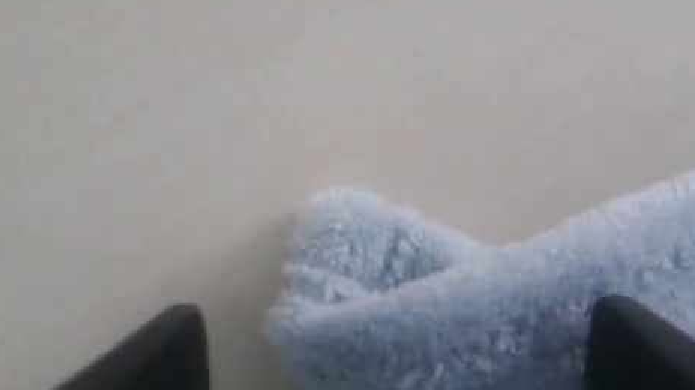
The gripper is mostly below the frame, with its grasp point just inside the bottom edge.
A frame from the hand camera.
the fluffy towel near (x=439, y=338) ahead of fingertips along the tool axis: 0.7 cm.
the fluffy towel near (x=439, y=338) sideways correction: Right 0.5 cm.
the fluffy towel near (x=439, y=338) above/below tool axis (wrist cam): Up 0.5 cm.
